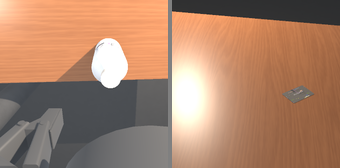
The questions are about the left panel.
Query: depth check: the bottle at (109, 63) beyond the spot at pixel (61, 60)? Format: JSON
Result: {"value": false}
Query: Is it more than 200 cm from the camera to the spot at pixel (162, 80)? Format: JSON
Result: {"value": false}
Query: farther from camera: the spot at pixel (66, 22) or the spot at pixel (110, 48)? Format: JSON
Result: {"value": "spot at pixel (66, 22)"}
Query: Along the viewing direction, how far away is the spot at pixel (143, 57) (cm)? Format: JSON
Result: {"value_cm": 40.7}
